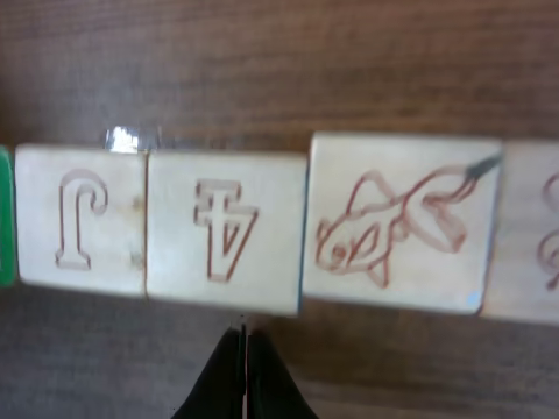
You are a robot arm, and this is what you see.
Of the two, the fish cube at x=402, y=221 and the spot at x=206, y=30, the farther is the spot at x=206, y=30.
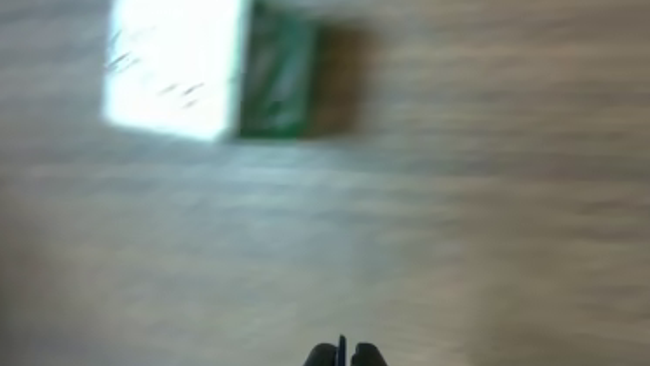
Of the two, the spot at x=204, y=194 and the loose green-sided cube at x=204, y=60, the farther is the spot at x=204, y=194.
